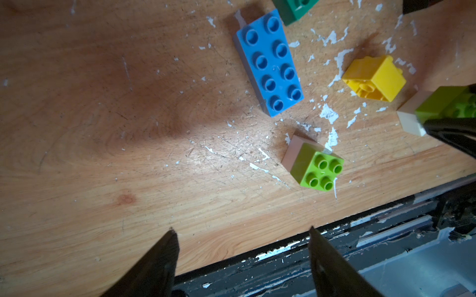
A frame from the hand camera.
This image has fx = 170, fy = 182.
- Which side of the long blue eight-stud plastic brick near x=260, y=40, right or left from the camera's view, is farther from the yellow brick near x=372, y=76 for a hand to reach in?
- Left
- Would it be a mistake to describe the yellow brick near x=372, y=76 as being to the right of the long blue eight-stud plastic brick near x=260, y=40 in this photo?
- No
